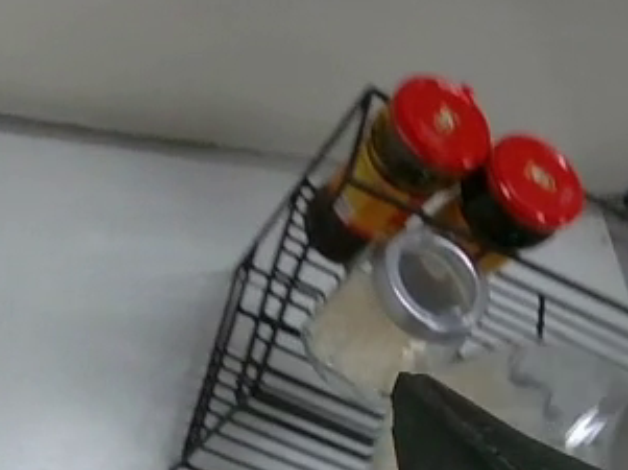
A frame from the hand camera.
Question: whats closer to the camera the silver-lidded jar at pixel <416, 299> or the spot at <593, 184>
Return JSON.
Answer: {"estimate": "silver-lidded jar at pixel <416, 299>"}

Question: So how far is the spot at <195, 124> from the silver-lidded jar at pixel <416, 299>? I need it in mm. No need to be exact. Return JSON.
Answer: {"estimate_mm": 376}

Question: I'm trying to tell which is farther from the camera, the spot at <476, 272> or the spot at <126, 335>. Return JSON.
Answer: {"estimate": "spot at <126, 335>"}

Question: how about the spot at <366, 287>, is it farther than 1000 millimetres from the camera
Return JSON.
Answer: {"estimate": false}

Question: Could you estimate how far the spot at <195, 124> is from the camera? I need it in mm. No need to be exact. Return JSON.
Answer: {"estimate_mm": 768}

